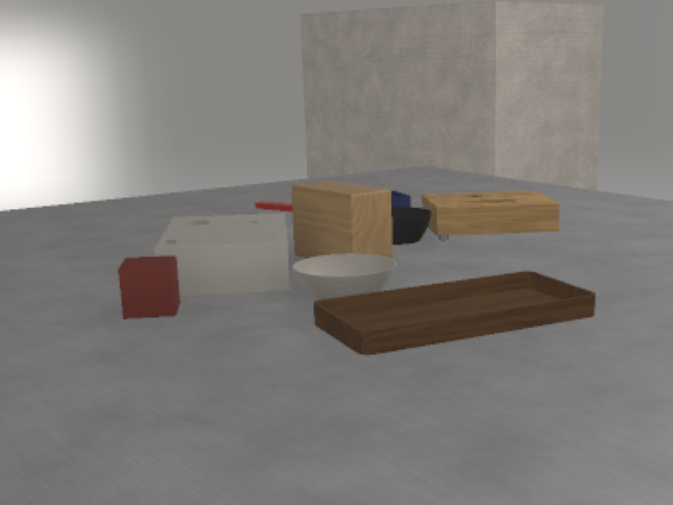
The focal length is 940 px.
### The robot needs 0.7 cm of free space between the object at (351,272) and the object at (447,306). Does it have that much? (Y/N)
Y.

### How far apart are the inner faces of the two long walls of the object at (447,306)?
About 8.7 cm.

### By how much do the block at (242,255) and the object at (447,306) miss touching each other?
About 10.0 cm.

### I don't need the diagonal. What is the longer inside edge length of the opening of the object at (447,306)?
About 18.9 cm.

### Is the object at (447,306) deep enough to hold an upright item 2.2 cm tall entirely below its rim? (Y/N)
N.

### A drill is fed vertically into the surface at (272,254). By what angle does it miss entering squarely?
About 90 degrees.

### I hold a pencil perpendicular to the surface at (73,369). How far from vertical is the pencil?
About 0 degrees.

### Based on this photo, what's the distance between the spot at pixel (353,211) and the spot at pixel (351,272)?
About 8.1 cm.

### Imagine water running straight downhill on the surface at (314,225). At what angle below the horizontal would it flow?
About 90 degrees.

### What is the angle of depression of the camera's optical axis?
About 12 degrees.

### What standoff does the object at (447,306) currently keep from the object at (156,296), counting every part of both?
About 11.1 cm.

